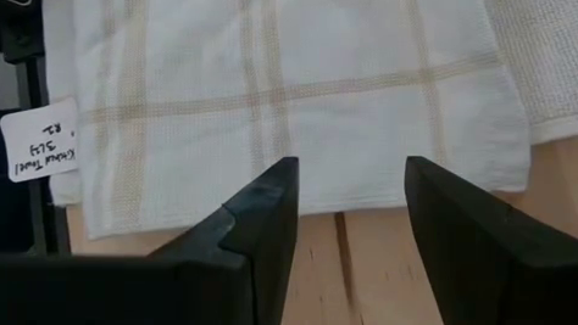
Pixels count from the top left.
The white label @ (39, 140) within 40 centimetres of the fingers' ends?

yes

